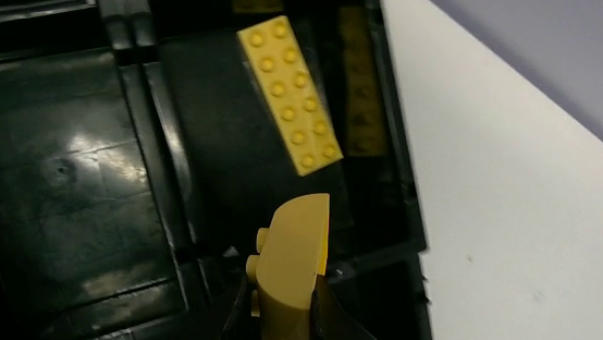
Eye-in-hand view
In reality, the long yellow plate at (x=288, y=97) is 3.1 centimetres wide.
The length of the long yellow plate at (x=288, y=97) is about 9.2 centimetres.
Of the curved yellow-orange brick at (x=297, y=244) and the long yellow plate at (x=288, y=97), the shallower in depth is the curved yellow-orange brick.
